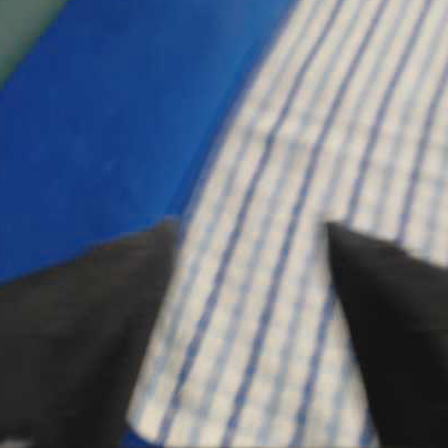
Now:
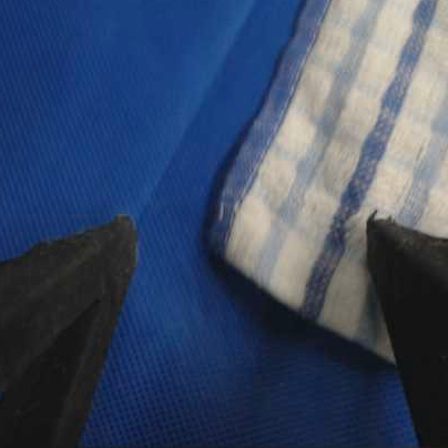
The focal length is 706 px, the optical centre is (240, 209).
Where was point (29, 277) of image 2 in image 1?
on the gripper
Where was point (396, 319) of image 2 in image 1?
on the gripper
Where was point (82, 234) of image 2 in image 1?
on the gripper
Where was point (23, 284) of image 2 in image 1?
on the gripper
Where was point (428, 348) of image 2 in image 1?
on the gripper
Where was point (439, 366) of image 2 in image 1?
on the gripper
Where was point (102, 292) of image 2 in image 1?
on the gripper
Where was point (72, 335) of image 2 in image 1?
on the gripper
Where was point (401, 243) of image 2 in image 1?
on the gripper
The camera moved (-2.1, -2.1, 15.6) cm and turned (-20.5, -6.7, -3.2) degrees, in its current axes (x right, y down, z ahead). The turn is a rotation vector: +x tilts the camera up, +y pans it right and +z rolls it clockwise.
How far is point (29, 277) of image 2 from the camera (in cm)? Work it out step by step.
Match in image 1: it moves with the camera, so can't triangulate
Depth ≈ 11.7 cm
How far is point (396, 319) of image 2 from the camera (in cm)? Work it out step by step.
Match in image 1: it moves with the camera, so can't triangulate
Depth ≈ 14.2 cm
